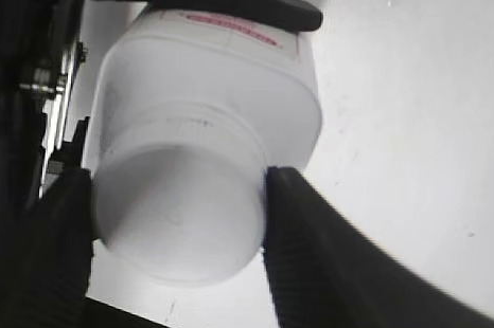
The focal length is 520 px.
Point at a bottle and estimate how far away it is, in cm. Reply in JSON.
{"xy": [206, 99], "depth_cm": 11.6}
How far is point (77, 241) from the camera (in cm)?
10.3
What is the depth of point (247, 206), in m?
0.104
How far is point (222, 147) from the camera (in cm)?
10.4
